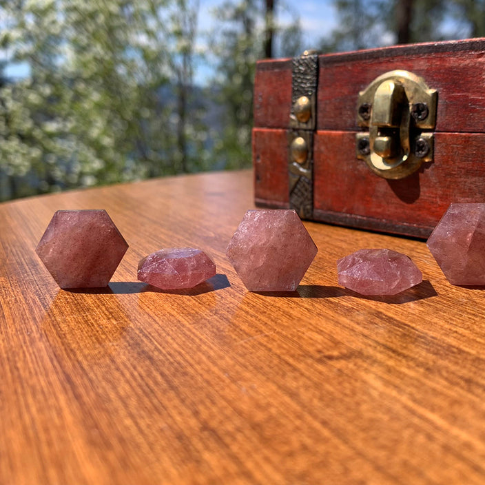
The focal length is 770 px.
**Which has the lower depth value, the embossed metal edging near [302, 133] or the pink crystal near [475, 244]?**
pink crystal

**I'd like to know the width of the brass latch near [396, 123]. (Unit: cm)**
2.6

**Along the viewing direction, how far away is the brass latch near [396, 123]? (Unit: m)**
0.257

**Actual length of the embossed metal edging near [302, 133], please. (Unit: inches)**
2.5

